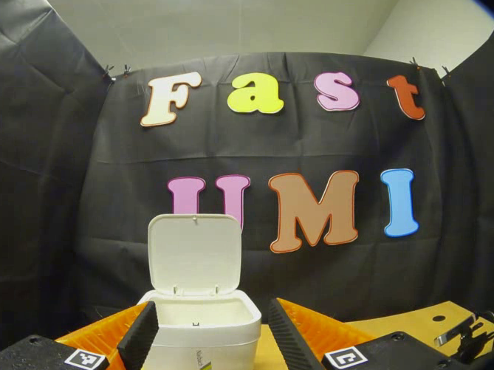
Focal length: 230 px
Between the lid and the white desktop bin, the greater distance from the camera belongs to the lid.
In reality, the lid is 0.190 m wide.
